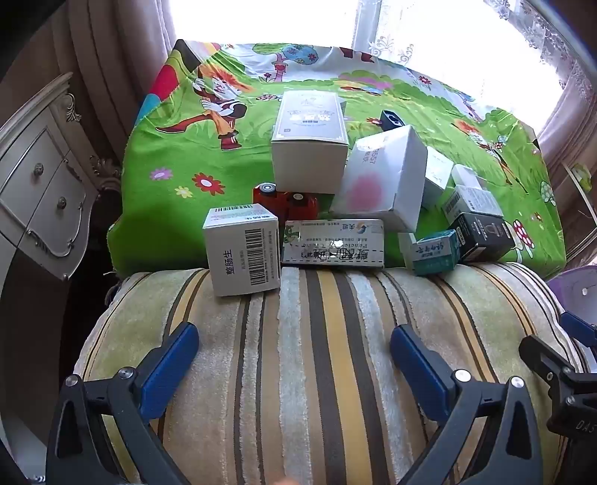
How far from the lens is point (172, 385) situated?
2.83 inches

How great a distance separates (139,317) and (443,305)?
181mm

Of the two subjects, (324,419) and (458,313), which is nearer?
(324,419)

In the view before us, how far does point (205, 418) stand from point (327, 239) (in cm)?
13.4

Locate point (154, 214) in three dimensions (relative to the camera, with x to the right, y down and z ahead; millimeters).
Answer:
(-125, -39, 175)

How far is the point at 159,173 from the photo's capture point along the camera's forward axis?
0.619ft

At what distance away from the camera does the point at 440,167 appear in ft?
0.708

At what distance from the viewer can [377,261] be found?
0.154 meters

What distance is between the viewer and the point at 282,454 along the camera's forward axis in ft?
0.197

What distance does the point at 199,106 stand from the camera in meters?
0.276

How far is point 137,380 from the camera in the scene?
5.8cm

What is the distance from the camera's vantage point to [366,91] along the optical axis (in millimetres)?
405

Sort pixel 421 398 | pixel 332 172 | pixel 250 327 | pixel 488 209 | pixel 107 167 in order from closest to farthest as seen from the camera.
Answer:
pixel 421 398, pixel 250 327, pixel 332 172, pixel 488 209, pixel 107 167

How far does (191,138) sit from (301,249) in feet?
0.660

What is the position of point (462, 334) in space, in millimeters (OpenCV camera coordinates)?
(90, 41, 95)

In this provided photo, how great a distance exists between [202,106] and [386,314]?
0.369 metres

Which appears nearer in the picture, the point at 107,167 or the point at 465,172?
the point at 465,172

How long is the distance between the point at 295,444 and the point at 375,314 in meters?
0.074

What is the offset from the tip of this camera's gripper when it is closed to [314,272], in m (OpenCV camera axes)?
(0.014, -0.026, 0.021)

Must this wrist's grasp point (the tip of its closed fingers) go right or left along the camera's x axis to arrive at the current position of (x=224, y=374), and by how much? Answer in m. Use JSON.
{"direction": "left", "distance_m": 0.030}

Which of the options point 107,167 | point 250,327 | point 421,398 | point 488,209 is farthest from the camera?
point 107,167

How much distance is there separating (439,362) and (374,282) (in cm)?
7.4

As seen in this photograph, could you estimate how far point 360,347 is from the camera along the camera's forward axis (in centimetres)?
9.7

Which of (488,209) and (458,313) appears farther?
(488,209)

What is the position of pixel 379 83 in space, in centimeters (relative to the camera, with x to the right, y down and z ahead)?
(22.2, -45.4, 44.2)

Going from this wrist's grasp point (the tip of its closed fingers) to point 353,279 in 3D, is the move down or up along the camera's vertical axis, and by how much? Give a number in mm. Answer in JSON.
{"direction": "up", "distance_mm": 21}

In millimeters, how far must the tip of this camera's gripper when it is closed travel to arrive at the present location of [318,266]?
47
